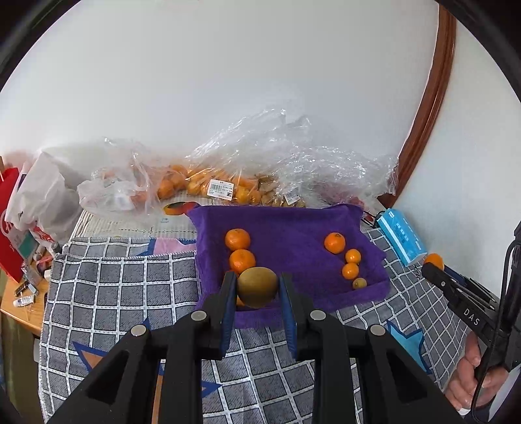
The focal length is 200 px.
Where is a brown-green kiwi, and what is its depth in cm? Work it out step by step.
Position in the image: (257, 285)
Edge pixels: (257, 266), (257, 308)
Span in the image = 308 − 266 = 42 px
Real span ≈ 2.5 cm
Distance = focal length × real span / span in the image = 200 × 2.5 / 42 = 11.9 cm
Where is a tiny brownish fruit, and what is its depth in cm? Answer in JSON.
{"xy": [359, 282], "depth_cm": 31.8}
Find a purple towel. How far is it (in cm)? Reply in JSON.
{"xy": [286, 225], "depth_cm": 41.2}
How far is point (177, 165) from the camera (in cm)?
42.0
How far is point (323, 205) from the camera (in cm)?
46.8
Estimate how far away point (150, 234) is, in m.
0.325
